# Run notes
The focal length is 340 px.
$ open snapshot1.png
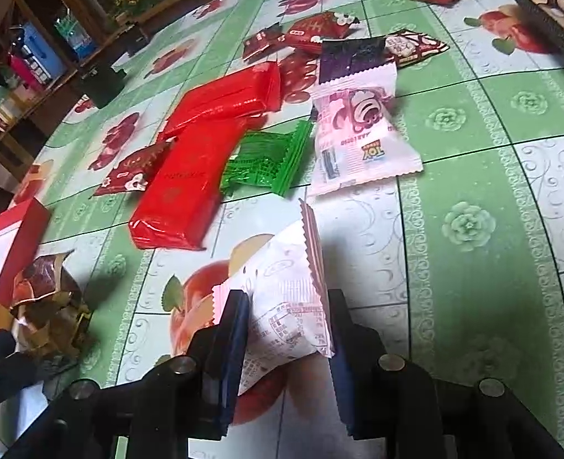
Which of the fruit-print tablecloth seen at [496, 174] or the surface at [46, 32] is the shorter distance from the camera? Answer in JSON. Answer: {"result": "fruit-print tablecloth seen at [496, 174]"}
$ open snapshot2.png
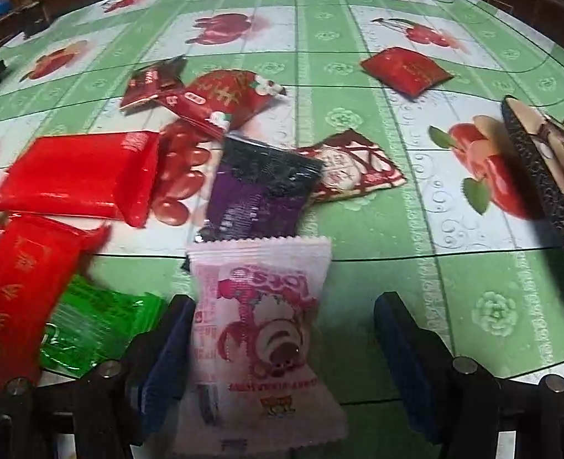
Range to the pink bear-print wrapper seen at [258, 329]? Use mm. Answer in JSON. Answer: {"result_mm": 99}
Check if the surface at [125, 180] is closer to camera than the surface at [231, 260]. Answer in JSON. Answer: {"result": false}
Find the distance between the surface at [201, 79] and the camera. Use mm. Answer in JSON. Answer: {"result_mm": 174}
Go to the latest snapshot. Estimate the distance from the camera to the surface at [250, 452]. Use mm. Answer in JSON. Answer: {"result_mm": 87}
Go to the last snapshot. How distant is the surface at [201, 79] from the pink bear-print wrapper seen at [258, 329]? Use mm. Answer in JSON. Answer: {"result_mm": 142}
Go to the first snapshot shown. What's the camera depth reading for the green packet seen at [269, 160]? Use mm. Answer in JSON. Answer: {"result_mm": 172}
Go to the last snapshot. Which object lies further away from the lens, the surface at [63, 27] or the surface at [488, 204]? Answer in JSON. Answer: {"result": "surface at [63, 27]"}
